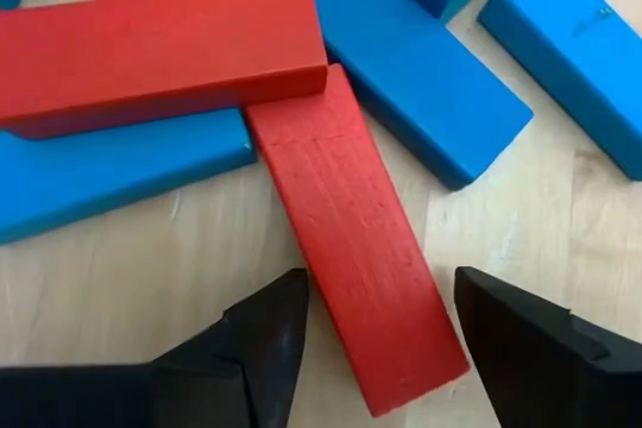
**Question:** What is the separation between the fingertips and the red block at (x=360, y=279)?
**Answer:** The gap is 1.2 centimeters.

